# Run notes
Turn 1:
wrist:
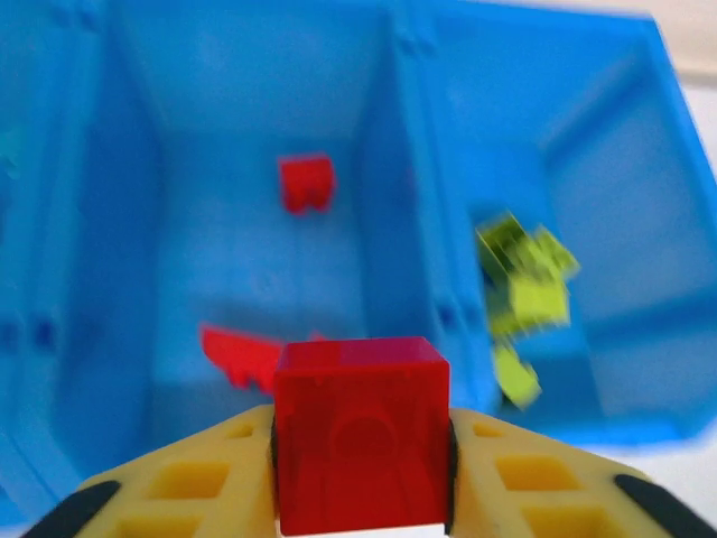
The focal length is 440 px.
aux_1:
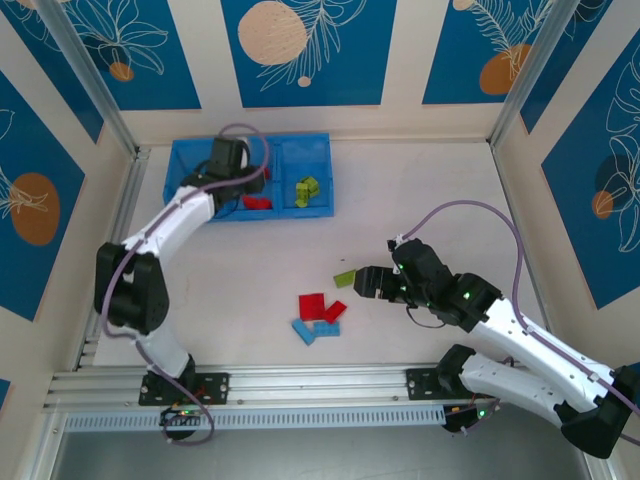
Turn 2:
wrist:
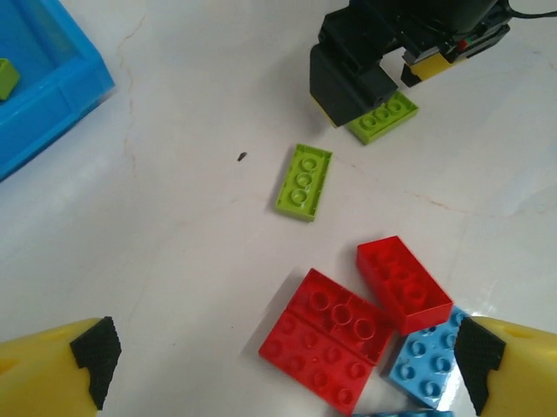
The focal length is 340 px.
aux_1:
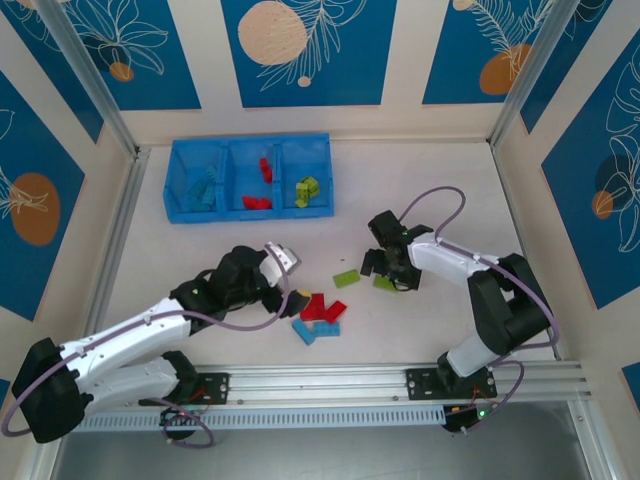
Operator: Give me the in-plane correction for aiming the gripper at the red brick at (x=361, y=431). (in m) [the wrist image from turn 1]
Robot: 0.001 left / 0.013 up
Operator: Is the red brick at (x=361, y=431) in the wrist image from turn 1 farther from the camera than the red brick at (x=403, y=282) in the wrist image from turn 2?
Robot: No
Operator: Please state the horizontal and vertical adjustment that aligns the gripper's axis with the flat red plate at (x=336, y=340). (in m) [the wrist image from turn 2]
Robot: 0.033 right / 0.090 down
